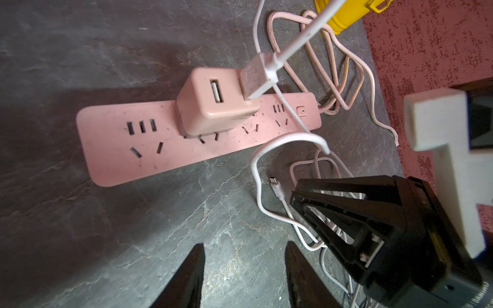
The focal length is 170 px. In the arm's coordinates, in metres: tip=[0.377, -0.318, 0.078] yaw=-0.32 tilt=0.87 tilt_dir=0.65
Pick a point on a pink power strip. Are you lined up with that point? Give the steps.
Pink power strip: at (149, 149)
Where the gripper would land if it went straight down: (202, 229)
Error right in the picture ≈ -0.049 m
Error up in the picture ≈ 0.054 m
Picture right, in the arm's axes = (cos(yaw), sin(yaw)) = (cos(-0.32), sin(-0.32)) = (0.949, -0.315)
Picture up, in the arm's axes = (-sin(yaw), cos(yaw)) = (0.315, 0.949)
Move = error right × picture right + error up × picture up = -0.049 × (0.949, -0.315) + 0.054 × (0.315, 0.949) = (-0.029, 0.067) m
New position = tip + move = (0.377, -0.318) + (-0.029, 0.067) = (0.348, -0.251) m
Length of the move = √((-0.029)² + 0.067²) = 0.073 m
Lined up (within 0.02 m)? 0.073 ≥ 0.02, so no
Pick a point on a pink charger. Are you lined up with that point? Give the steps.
Pink charger: at (213, 107)
Where the gripper would land if it went straight down: (202, 229)
Error right in the picture ≈ -0.025 m, ignoring height (the point only appears right of the landing spot because of the viewpoint)
Error up in the picture ≈ 0.070 m
Picture right, in the arm's axes = (cos(yaw), sin(yaw)) = (cos(-0.32), sin(-0.32)) = (0.949, -0.315)
Picture up, in the arm's axes = (-sin(yaw), cos(yaw)) = (0.315, 0.949)
Move = error right × picture right + error up × picture up = -0.025 × (0.949, -0.315) + 0.070 × (0.315, 0.949) = (-0.002, 0.074) m
New position = tip + move = (0.377, -0.318) + (-0.002, 0.074) = (0.375, -0.244) m
Length of the move = √((-0.002)² + 0.074²) = 0.074 m
Lined up (within 0.02 m)? 0.074 ≥ 0.02, so no
